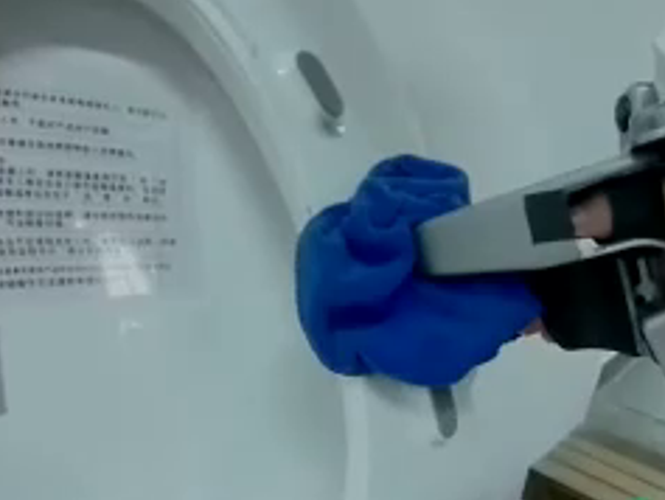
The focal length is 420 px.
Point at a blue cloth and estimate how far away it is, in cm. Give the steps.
Pixel: (377, 318)
Opposite edges: (352, 198), (456, 381)
Apparent size = sqrt((456 - 352)^2 + (381 - 198)^2) = 210 px
Real size: about 9.3 cm
Depth = focal length * real size / apparent size = 420 * 9.3 / 210 = 18.6 cm
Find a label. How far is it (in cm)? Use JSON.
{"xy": [21, 183], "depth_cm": 15.4}
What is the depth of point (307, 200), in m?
0.205
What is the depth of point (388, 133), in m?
0.261
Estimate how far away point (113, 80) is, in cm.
18.1
